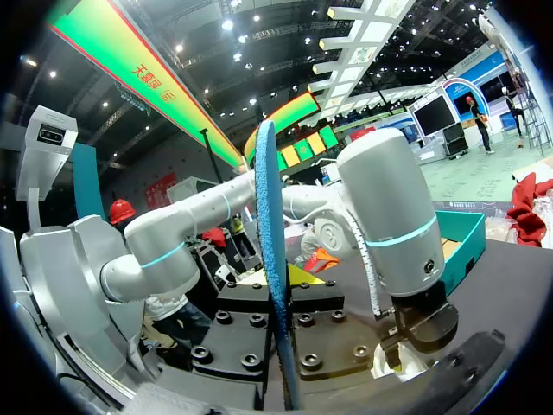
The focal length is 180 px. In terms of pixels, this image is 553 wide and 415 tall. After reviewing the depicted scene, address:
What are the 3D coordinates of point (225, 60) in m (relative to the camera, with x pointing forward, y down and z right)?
(4.579, -4.546, -1.732)

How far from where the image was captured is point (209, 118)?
5939 millimetres

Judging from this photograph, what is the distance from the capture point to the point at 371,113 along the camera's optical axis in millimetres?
7947

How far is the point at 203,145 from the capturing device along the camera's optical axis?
743.0cm

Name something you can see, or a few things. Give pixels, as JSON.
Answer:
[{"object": "insole", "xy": [272, 260]}]

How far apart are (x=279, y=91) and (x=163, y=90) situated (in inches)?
184.13

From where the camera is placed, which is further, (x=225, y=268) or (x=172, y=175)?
(x=172, y=175)

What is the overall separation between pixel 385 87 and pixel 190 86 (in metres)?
9.16

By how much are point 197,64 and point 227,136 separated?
4.22 m

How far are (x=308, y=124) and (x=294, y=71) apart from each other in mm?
2911

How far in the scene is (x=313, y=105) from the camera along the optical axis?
721.7 centimetres

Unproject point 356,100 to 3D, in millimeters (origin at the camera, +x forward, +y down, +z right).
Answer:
(7471, -4833, 3806)

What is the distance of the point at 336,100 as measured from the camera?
7643 millimetres

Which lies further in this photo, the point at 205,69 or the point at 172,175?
the point at 172,175

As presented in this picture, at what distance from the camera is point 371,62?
5.32 meters

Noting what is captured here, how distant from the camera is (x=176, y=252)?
0.33m

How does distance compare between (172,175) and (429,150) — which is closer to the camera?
(429,150)

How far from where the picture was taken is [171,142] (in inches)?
277.58
